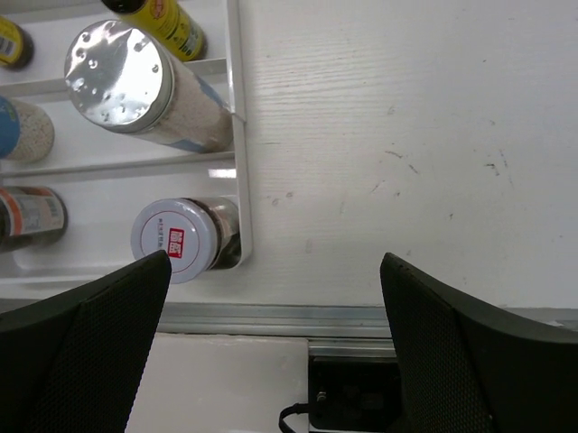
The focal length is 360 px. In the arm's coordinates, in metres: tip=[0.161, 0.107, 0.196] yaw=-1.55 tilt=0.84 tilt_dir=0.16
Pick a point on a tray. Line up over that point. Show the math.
Tray: pixel (237, 108)
Spot straight below the gripper: (312, 227)
Offset right in the picture ≈ -0.062 m
Offset up in the picture ≈ 0.103 m
Picture right, in the arm's axes = (cos(yaw), sin(yaw)) = (cos(-1.55), sin(-1.55)) = (0.021, -1.000)
Picture up, in the arm's axes = (-sin(yaw), cos(yaw)) = (1.000, 0.021)
Move = offset right * picture right + offset up * picture up = -0.062 * (0.021, -1.000) + 0.103 * (1.000, 0.021) = (0.102, 0.064) m
New position = tip + move = (0.161, 0.107) + (0.102, 0.064) = (0.263, 0.171) m
Distance to move = sqrt(0.102^2 + 0.064^2) = 0.120 m
Lined up before moving (within 0.02 m)? 0.120 >= 0.02, so no
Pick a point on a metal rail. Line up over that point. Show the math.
Metal rail: pixel (271, 317)
Spot straight below the gripper: (312, 227)
Offset right in the picture ≈ -0.039 m
Offset up in the picture ≈ -0.091 m
Picture right, in the arm's axes = (cos(yaw), sin(yaw)) = (cos(-1.55), sin(-1.55)) = (0.021, -1.000)
Picture up, in the arm's axes = (-sin(yaw), cos(yaw)) = (1.000, 0.021)
Move = offset right * picture right + offset up * picture up = -0.039 * (0.021, -1.000) + (-0.091) * (1.000, 0.021) = (-0.092, 0.037) m
New position = tip + move = (0.161, 0.107) + (-0.092, 0.037) = (0.069, 0.144) m
Distance to move = sqrt((-0.092)^2 + 0.037^2) = 0.099 m
Lined up before moving (within 0.02 m)? 0.099 >= 0.02, so no
